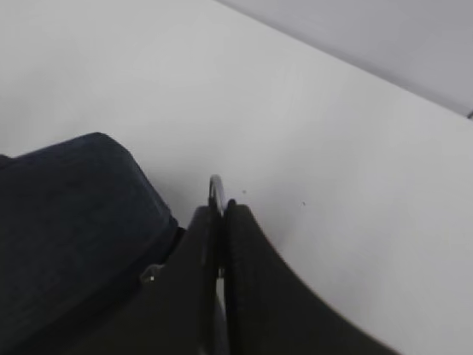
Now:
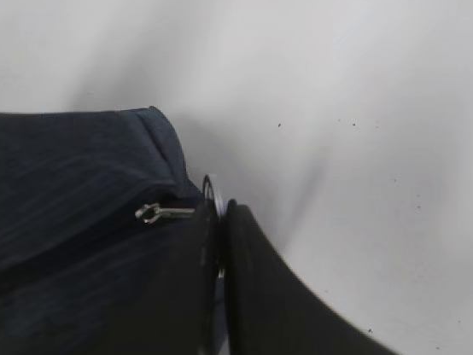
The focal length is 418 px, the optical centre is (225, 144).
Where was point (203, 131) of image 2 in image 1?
[171, 186]
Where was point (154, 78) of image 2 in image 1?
[132, 129]
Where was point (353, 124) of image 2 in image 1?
[299, 204]
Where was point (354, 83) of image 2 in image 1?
[303, 170]
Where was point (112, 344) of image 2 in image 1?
on the gripper
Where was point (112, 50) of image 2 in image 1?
[95, 95]
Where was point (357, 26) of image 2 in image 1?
[310, 125]
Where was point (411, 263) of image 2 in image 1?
hidden
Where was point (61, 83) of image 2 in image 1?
[38, 114]
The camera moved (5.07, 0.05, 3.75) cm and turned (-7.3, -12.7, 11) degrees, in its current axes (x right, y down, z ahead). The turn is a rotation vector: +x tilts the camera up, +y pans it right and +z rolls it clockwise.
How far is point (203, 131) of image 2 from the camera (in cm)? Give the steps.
Match in image 1: (171, 186)
Lens distortion: small
With the camera's turn undone = (171, 186) rotated by (7.3, 12.7, -11) degrees = (267, 133)
Disparity in x = 267 - 203 = 64 px
Pixels from centre = 267 - 225 = 42 px
Depth = (focal length * move right - pixels from centre * move ahead) / disparity = (418 * 5.07 - 42 * 3.75) / 64 = (2119.26 - 157.5) / 64 = 1961.76 / 64 = 30.7 cm
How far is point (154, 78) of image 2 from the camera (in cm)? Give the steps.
Match in image 1: (132, 129)
Lens distortion: small
With the camera's turn undone = (132, 129) rotated by (7.3, 12.7, -11) degrees = (219, 85)
Disparity in x = 219 - 154 = 65 px
Pixels from centre = 219 - 225 = -6 px
Depth = (focal length * move right - pixels from centre * move ahead) / disparity = (418 * 5.07 - (-6) * 3.75) / 65 = (2119.26 - (-22.5)) / 65 = 2141.76 / 65 = 33.0 cm
